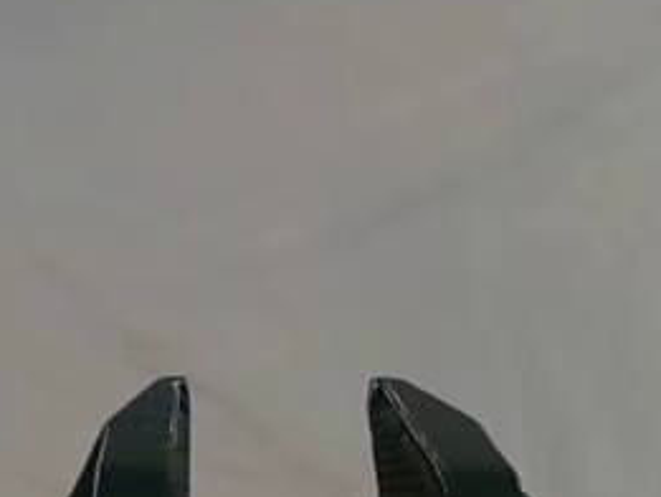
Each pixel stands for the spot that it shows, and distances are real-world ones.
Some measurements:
* **the point at (122, 358) to the point at (16, 320) dist:** 0.061 m
* **distance camera to the point at (409, 328):** 0.545 m
* **d(the point at (383, 290), the point at (409, 328)):** 0.029 m
* **sensor-to-point at (130, 211) distance:** 0.582 m
* **depth reading for the point at (596, 417):** 0.517 m
